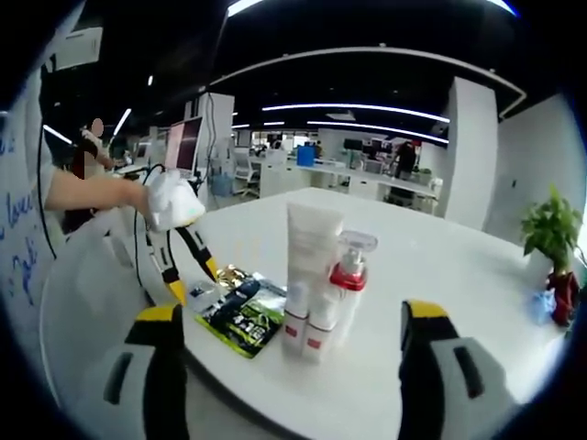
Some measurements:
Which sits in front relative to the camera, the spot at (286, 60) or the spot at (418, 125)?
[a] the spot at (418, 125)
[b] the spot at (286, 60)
b
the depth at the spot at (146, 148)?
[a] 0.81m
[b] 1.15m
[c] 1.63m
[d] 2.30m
b
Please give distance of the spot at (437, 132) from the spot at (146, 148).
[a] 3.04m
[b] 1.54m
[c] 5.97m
c
